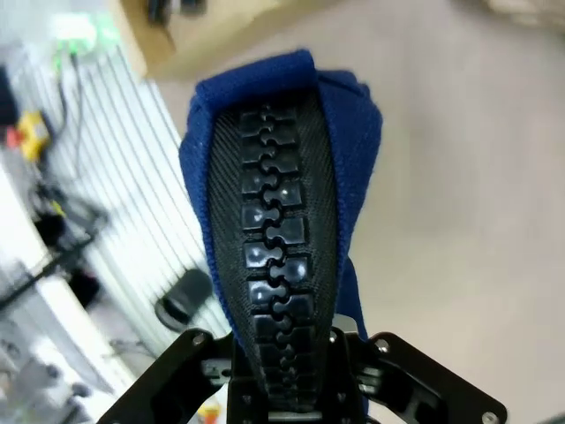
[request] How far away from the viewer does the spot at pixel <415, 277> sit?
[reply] 32.9 centimeters
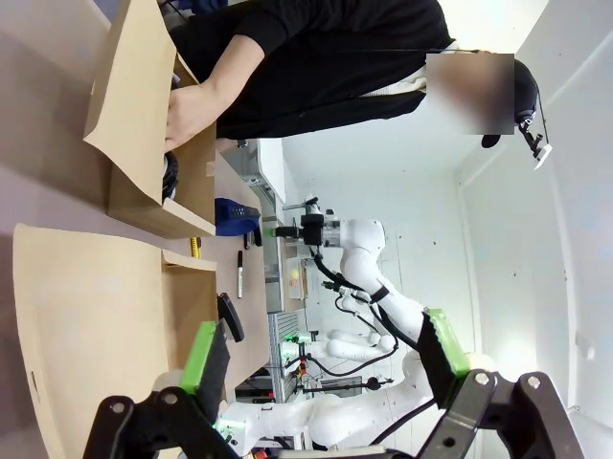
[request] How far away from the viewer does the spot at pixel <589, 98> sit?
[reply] 130.4 centimeters
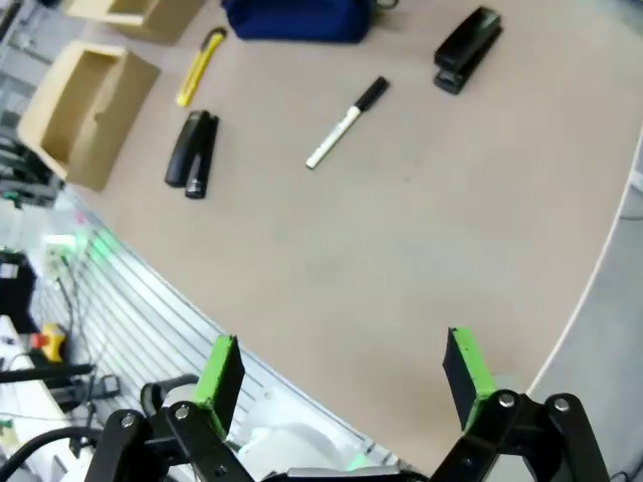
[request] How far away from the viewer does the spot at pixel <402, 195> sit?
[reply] 38.0 centimeters
